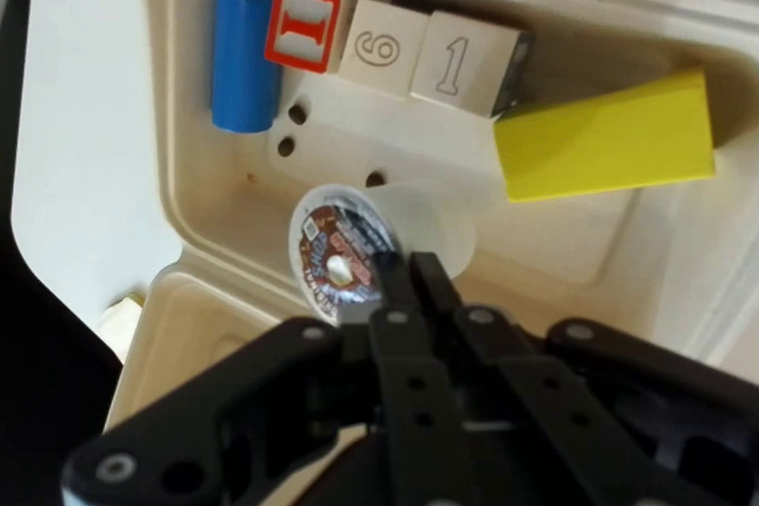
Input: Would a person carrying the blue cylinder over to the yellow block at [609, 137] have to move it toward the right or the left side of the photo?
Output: right
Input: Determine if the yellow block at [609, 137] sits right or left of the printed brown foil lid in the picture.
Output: right
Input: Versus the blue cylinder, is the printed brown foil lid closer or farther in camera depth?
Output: closer
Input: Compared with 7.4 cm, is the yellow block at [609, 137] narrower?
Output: yes
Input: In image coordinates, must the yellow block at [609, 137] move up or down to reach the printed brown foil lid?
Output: down
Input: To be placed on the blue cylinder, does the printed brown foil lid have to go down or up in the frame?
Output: up
